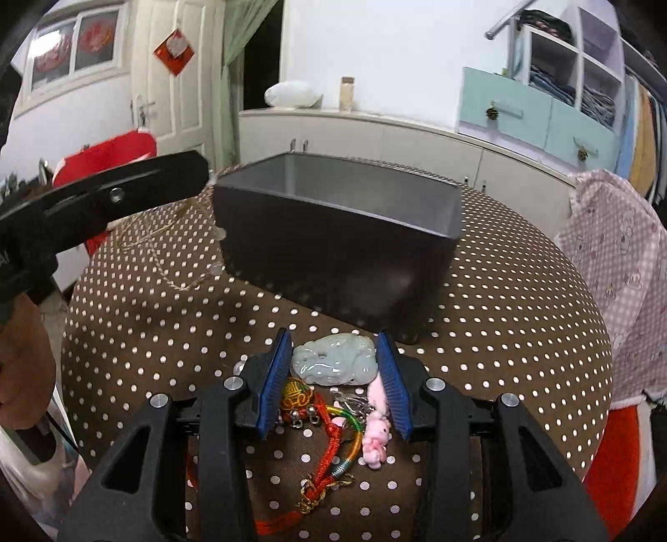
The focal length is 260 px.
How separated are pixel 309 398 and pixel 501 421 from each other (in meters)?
0.08

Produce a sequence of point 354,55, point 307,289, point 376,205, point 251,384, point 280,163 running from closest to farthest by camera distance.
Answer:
point 251,384
point 376,205
point 307,289
point 280,163
point 354,55

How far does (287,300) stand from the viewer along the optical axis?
0.514 feet

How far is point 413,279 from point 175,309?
14.1cm

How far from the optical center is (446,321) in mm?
148

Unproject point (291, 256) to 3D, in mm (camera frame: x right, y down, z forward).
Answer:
(-22, -8, 134)

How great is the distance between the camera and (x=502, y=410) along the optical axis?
0.189 ft

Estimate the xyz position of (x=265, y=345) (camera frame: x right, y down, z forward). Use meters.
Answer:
(-0.036, 0.039, 0.129)

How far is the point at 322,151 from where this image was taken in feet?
3.35

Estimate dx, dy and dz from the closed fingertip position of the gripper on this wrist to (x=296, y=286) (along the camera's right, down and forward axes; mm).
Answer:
(-22, -28, 16)

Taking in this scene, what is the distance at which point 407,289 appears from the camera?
113 millimetres

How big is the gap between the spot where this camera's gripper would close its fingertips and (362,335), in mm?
18

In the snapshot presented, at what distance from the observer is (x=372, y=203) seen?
0.374 ft

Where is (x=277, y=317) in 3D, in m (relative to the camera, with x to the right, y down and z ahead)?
(-0.032, 0.027, 0.145)

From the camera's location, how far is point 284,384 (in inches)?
3.71

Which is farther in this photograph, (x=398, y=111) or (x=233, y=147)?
(x=233, y=147)

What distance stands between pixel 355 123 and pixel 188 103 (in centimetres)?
153.8

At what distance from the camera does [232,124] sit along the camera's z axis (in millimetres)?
2036

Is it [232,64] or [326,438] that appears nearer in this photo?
[326,438]

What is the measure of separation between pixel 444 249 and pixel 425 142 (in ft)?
2.96

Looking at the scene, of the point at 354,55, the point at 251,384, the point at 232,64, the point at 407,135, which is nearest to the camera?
the point at 251,384

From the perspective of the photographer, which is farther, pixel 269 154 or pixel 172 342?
pixel 269 154

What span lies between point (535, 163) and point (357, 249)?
949 millimetres

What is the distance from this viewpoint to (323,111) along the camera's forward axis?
946mm

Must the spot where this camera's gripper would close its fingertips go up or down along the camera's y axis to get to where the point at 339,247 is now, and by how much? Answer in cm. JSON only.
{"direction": "up", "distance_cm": 4.8}

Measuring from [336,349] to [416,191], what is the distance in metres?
0.10

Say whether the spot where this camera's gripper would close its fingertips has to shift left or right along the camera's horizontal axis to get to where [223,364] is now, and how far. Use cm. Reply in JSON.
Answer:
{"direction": "left", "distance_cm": 5.7}
